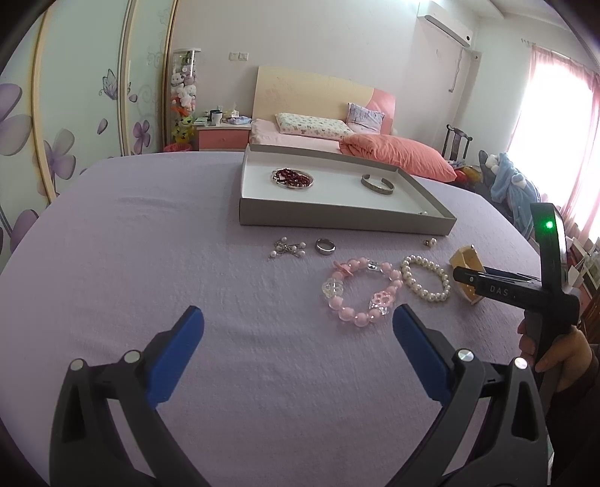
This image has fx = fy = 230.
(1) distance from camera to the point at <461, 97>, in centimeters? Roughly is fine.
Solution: I'd estimate 205cm.
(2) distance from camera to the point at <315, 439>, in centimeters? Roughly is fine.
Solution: I'd estimate 11cm.
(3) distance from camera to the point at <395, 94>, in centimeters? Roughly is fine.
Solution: I'd estimate 202cm.
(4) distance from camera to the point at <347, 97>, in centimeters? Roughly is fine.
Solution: I'd estimate 193cm.
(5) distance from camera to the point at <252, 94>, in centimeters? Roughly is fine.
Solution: I'd estimate 181cm.
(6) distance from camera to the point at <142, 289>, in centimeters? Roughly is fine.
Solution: I'd estimate 16cm.
